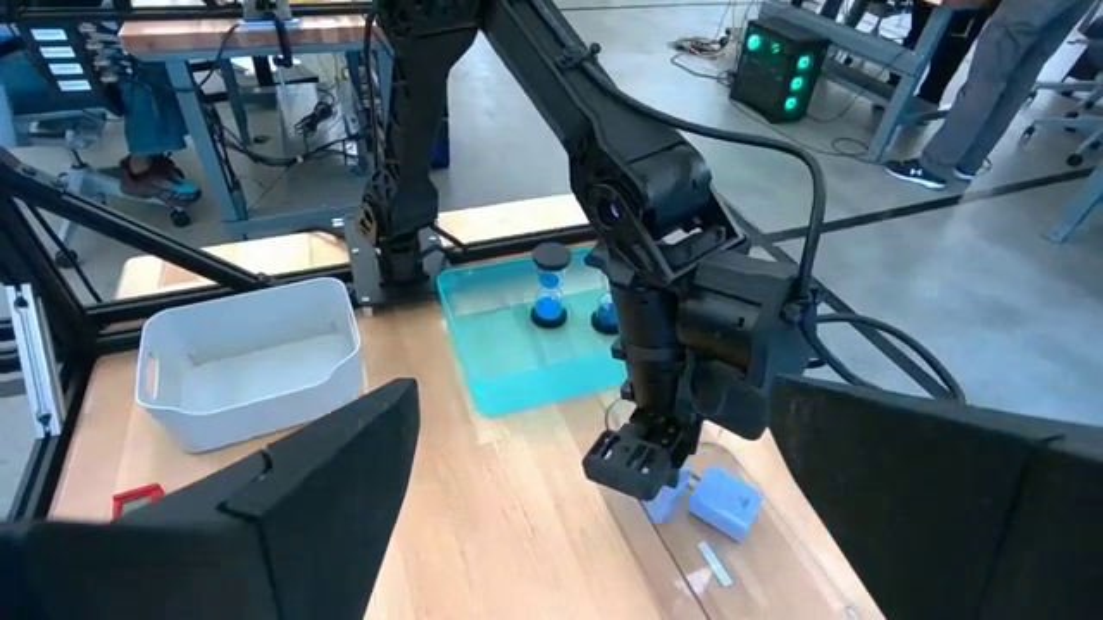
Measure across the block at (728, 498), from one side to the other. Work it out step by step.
Actual size ≈ 4.7 cm
Edge pixels: (713, 525), (739, 481)
Size in pixels = √((739 − 713)² + (525 − 481)²) = 51 px
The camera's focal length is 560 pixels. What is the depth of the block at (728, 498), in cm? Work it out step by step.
Depth = focal length × actual size / size in pixels = 560 × 4.7 / 51 = 51.6 cm
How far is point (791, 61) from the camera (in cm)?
320.9
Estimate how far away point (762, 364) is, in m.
0.31
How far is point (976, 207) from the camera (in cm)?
277.0
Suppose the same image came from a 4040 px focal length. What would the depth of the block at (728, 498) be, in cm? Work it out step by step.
Depth = focal length × actual size / size in pixels = 4040 × 4.7 / 51 = 372.3 cm
